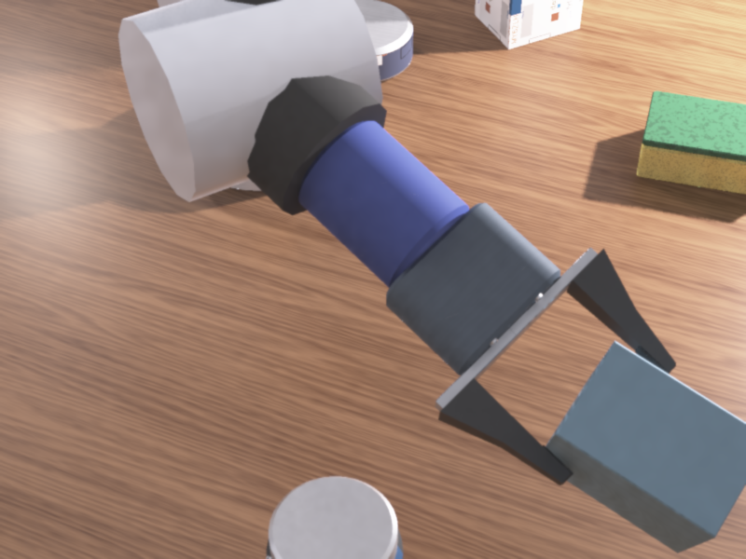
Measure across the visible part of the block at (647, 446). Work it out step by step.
True size ≈ 8.9 cm
Endpoints: (574, 400), (734, 502)
Apparent size = √((734 − 574)² + (502 − 400)²) = 190 px
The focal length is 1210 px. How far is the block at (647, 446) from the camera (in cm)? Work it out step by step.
Distance from the camera = focal length × true size ÷ apparent size = 1210 × 8.9 ÷ 190 = 56.7 cm
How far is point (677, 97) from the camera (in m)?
0.947
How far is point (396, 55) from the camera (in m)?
1.018
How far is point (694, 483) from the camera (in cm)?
57.5
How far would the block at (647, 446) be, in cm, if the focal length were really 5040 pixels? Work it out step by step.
Distance from the camera = focal length × true size ÷ apparent size = 5040 × 8.9 ÷ 190 = 236.1 cm
